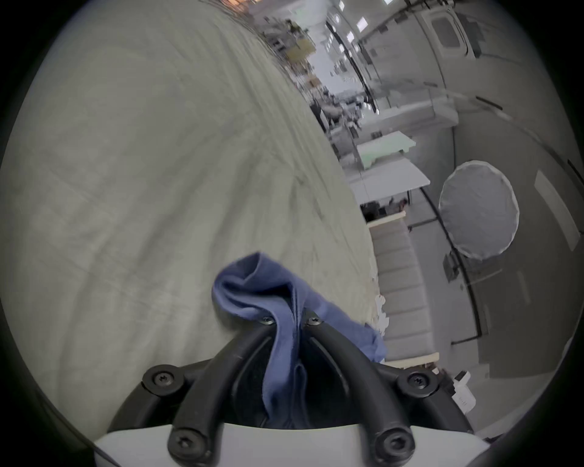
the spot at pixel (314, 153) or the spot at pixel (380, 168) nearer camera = The spot at pixel (314, 153).
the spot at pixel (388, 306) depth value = 99.5 cm.
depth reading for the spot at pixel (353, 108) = 293.8 cm.
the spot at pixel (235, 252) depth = 12.6 cm.
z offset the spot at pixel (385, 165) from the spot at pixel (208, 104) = 327.2 cm.
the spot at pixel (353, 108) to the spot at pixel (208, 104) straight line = 404.6 cm.
